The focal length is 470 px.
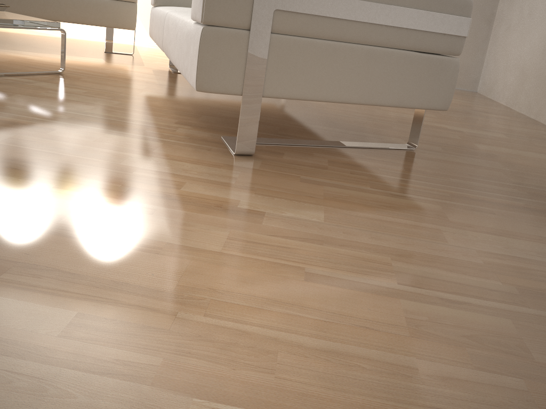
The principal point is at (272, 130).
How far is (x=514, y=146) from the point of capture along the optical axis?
6.94 ft

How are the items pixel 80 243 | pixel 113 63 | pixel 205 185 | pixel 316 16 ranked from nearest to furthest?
pixel 80 243 → pixel 205 185 → pixel 316 16 → pixel 113 63

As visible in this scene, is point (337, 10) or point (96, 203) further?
point (337, 10)

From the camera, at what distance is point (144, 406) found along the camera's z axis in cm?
51

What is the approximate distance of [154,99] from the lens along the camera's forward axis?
2036mm

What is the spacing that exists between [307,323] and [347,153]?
971mm

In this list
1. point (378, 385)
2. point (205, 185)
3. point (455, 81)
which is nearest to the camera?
point (378, 385)

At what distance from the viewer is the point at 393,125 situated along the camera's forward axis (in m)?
2.19

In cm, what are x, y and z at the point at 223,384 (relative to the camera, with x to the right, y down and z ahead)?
(-6, 30, 55)

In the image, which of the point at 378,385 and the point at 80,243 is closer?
the point at 378,385

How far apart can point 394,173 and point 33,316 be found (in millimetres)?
1096

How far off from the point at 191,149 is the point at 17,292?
2.56ft

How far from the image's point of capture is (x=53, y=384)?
52cm

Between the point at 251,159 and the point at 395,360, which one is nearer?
the point at 395,360

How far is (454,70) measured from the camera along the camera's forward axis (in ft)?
5.18

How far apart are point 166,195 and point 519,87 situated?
305cm

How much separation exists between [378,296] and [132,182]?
625 millimetres

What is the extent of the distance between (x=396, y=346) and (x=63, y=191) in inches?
29.0

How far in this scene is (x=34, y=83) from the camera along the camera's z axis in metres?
2.02

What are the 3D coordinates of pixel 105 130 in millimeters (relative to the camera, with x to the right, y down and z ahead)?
(-534, 1, 1486)

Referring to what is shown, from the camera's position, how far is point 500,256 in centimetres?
99

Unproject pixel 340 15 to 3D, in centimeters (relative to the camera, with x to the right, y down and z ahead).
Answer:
(20, -34, 139)

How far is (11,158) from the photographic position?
1.15 metres
